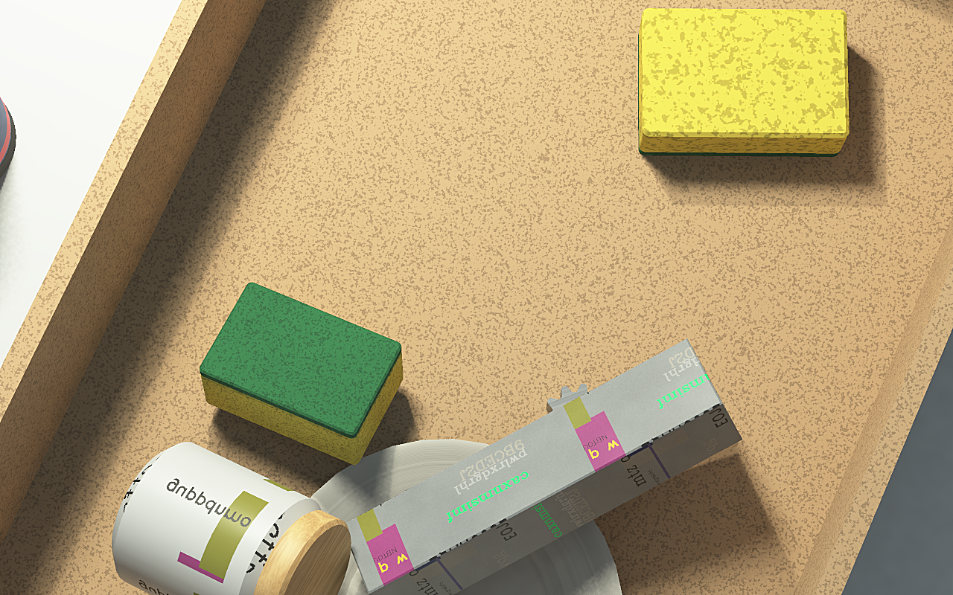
Quick check: the sponge at <302, 372> wider than 10 cm?

No.

Please tell me the depth of the sponge at <302, 372> as seen from the camera. Answer in cm. Just the number.

124

Roughly how long would you say the sponge at <302, 372> is? Answer in cm. Just the number.

9

